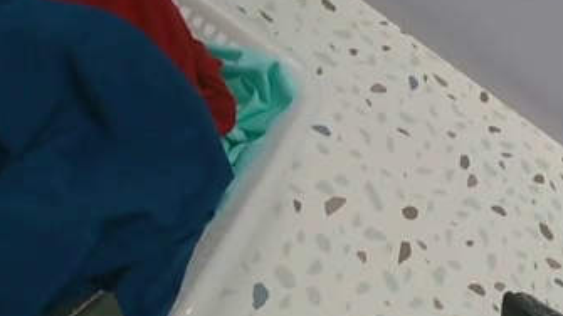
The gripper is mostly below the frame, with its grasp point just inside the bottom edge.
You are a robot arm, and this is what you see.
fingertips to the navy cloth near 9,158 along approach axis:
5.4 in
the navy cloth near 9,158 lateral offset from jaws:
5.8 in left
